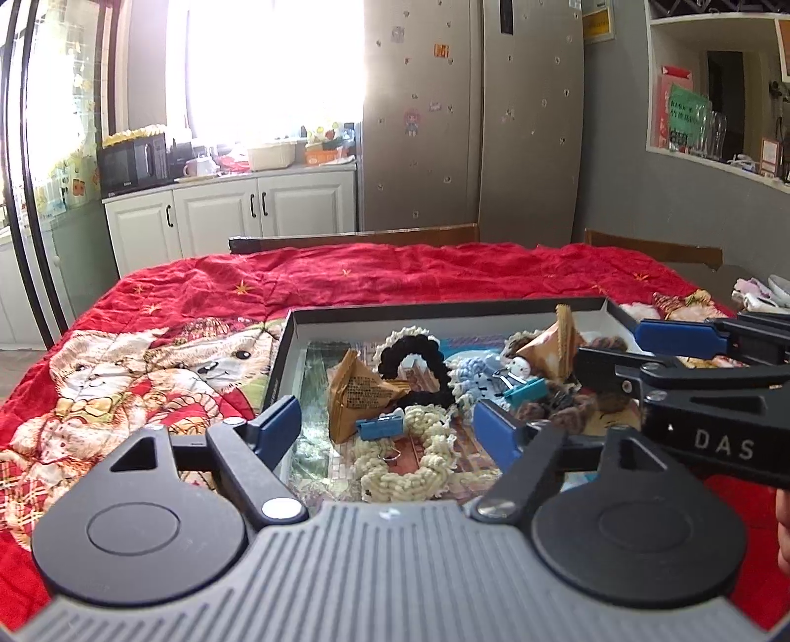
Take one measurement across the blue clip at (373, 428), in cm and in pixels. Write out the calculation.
Actual size ≈ 2.7 cm
Edge pixels: (358, 432), (403, 422)
Apparent size = √((403 - 358)² + (432 - 422)²) = 46 px
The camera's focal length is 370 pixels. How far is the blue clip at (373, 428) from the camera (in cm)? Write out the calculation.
Distance = focal length · actual size / apparent size = 370 · 2.7 / 46 = 21.7 cm
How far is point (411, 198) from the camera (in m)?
1.328
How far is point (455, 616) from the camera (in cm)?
3.6
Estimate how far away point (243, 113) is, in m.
1.767
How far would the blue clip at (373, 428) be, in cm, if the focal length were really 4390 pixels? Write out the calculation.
Distance = focal length · actual size / apparent size = 4390 · 2.7 / 46 = 257.7 cm
